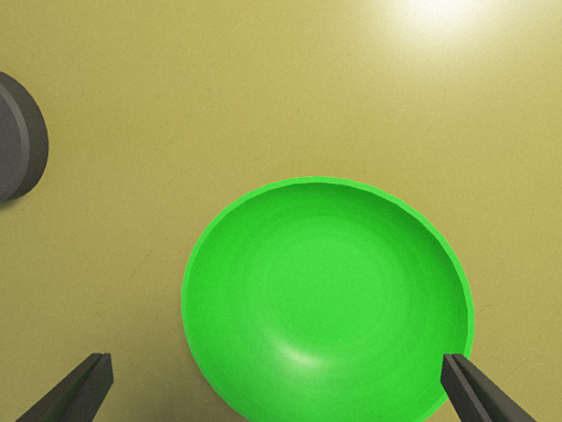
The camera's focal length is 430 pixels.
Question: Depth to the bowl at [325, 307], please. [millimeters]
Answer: The bowl at [325, 307] appears at a camera distance of 270 millimeters.

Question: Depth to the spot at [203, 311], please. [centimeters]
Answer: The camera is separated from the spot at [203, 311] by 25.4 centimeters.

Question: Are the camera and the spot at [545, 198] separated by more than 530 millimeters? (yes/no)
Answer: No

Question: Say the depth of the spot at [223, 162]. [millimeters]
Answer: From where the picture was taken, the spot at [223, 162] is about 266 millimeters away.

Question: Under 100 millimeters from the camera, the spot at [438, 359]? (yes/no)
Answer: No

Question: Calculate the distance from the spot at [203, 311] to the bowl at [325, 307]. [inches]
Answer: The direct distance between the spot at [203, 311] and the bowl at [325, 307] works out to 3.0 inches.

